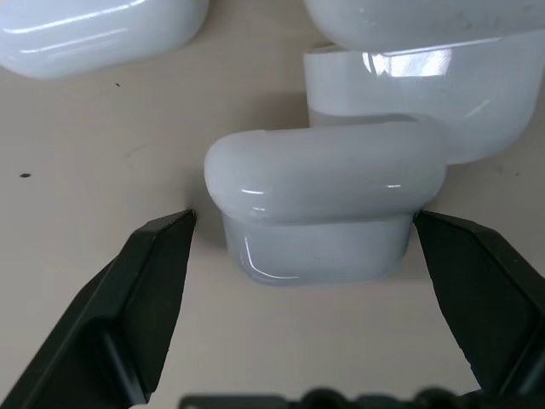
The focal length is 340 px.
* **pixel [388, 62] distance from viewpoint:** 2.6 in
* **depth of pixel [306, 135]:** 2.8 in
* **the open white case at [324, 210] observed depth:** 2.6 in
